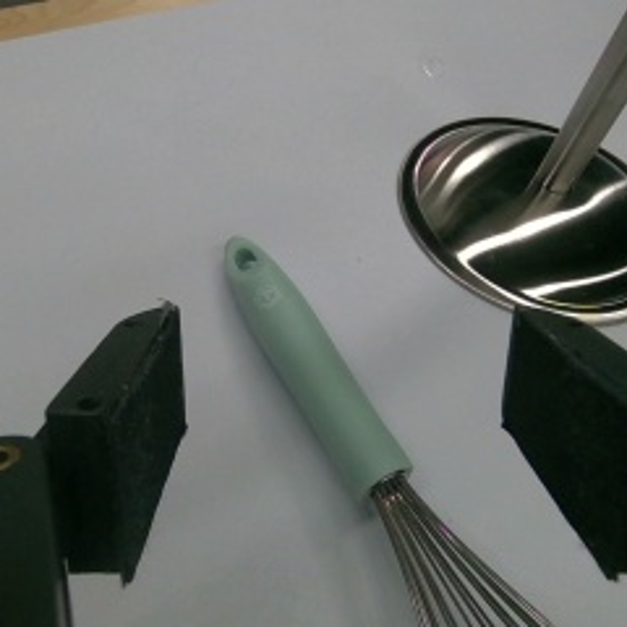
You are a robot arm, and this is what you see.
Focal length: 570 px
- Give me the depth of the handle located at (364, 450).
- 7.3 inches
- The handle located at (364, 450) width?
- 0.8 inches
